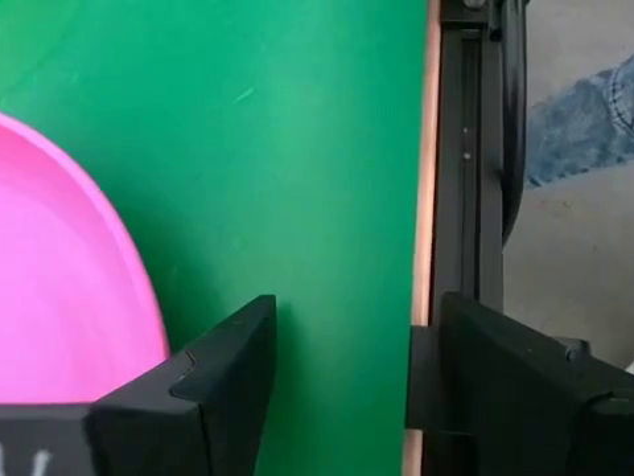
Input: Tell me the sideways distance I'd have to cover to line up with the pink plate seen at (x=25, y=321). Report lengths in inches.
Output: Just about 3.5 in left.
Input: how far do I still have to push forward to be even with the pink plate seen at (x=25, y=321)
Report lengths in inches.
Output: 0.2 in in the pointing direction.
